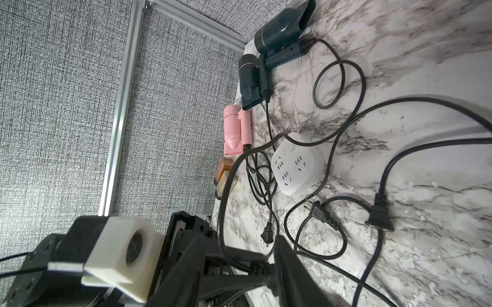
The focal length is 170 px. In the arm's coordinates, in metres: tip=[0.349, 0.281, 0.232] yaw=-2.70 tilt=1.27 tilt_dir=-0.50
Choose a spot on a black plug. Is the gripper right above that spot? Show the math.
Black plug: pixel (380, 221)
Where the gripper would land: (417, 241)
Offset right in the picture ≈ -0.021 m
Offset up in the picture ≈ 0.020 m
Picture right, in the arm's axes = (cos(yaw), sin(yaw)) = (cos(-2.70), sin(-2.70)) = (-0.904, -0.427)
Picture up, in the arm's axes = (-sin(yaw), cos(yaw)) = (0.427, -0.904)
Move = offset right · picture right + offset up · picture up = -0.021 · (-0.904, -0.427) + 0.020 · (0.427, -0.904) = (0.028, -0.009) m
Target = tip + move = (0.349, 0.281) + (0.028, -0.009) = (0.377, 0.272) m
Length of the move = √(0.028² + (-0.009)²) = 0.029 m
Lined up (within 0.02 m)? 0.029 ≥ 0.02, so no
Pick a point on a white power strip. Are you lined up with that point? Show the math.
White power strip: pixel (298, 163)
Where the gripper would land: (417, 241)
Offset right in the picture ≈ -0.122 m
Offset up in the picture ≈ 0.118 m
Picture right, in the arm's axes = (cos(yaw), sin(yaw)) = (cos(-2.70), sin(-2.70)) = (-0.904, -0.427)
Picture up, in the arm's axes = (-sin(yaw), cos(yaw)) = (0.427, -0.904)
Move = offset right · picture right + offset up · picture up = -0.122 · (-0.904, -0.427) + 0.118 · (0.427, -0.904) = (0.161, -0.055) m
Target = tip + move = (0.349, 0.281) + (0.161, -0.055) = (0.510, 0.226) m
Length of the move = √(0.161² + (-0.055)²) = 0.170 m
Lined up (within 0.02 m)? 0.170 ≥ 0.02, so no
